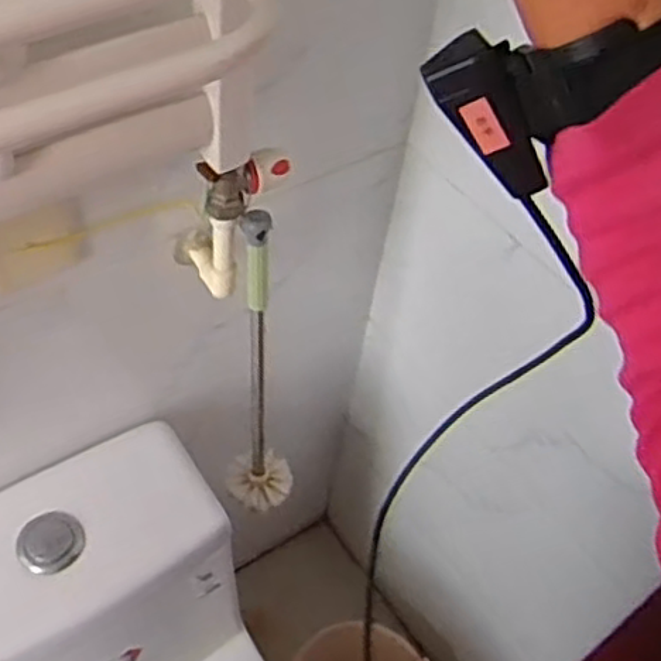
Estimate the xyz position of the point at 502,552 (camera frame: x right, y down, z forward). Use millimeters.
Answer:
(239, 312, 1205)

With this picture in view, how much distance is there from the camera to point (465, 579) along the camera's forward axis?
1.328m

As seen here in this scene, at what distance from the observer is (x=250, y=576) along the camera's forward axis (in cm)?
161.9

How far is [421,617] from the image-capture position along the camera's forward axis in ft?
5.058

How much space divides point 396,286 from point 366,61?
303 mm

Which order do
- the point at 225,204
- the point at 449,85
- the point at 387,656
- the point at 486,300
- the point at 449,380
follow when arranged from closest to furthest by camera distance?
the point at 449,85, the point at 225,204, the point at 486,300, the point at 449,380, the point at 387,656

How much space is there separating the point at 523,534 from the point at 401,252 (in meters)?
0.406

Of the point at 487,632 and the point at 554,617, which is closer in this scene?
the point at 554,617

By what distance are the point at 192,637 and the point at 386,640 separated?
39.9cm

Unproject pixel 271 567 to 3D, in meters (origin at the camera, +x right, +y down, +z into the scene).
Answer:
(-0.114, 0.461, 1.638)

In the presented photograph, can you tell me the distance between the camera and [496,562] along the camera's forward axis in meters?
1.231

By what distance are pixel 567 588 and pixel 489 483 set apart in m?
0.161

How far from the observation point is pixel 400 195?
1.042 m

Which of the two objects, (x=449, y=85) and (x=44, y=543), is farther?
(x=44, y=543)

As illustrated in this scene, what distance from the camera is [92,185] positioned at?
738mm

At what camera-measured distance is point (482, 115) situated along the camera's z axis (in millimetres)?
368

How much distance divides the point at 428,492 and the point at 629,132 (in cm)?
102.8

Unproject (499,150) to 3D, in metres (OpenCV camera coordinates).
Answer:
(0.072, -0.077, 0.378)

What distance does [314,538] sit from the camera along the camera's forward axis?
168.0 cm

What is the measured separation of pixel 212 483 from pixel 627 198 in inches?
33.63

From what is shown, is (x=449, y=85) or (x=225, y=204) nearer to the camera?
(x=449, y=85)

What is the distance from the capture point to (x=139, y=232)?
0.823 m

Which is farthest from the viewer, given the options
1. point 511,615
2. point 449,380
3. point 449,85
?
point 511,615
